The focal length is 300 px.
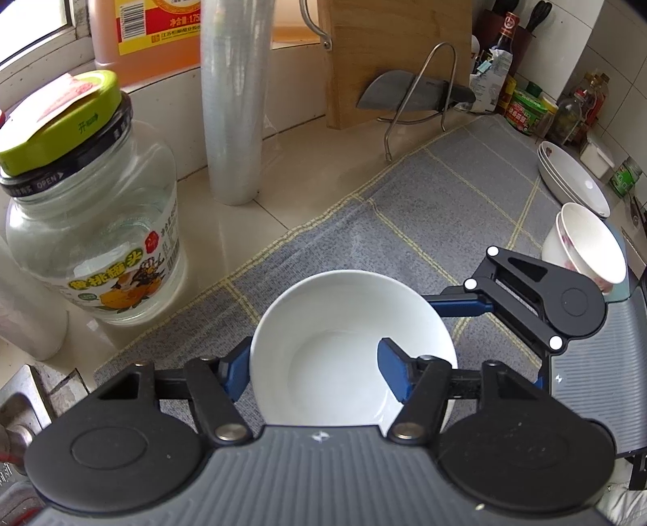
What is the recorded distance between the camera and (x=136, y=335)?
17.6 cm

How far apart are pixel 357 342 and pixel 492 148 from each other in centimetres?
43.0

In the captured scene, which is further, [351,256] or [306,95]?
[306,95]

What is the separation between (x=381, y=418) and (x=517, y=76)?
82.2cm

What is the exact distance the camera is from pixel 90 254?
0.366 ft

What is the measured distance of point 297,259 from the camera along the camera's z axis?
0.744 feet

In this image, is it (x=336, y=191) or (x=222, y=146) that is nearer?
(x=222, y=146)

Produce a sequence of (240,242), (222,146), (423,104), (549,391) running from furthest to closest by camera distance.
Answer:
(423,104) > (240,242) > (222,146) > (549,391)

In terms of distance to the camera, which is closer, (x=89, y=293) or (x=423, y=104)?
(x=89, y=293)

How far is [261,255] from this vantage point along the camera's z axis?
0.739ft

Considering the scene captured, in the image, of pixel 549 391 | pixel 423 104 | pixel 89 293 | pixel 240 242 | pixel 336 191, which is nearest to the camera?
pixel 549 391

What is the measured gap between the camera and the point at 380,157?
1.063ft

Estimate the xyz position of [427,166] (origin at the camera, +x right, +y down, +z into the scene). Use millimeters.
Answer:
(129, -126, 330)

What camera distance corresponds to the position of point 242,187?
0.241 meters

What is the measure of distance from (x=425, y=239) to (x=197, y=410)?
24.5 cm

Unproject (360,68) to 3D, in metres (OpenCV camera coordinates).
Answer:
(0.036, -0.179, 0.220)

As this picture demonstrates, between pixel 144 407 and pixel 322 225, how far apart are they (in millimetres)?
206

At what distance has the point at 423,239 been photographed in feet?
0.868

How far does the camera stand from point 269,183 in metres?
0.274

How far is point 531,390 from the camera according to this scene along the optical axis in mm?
67

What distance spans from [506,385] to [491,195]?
328 mm

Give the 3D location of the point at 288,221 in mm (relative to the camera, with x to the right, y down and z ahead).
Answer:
(-27, -43, 253)

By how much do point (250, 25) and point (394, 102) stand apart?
0.189 m
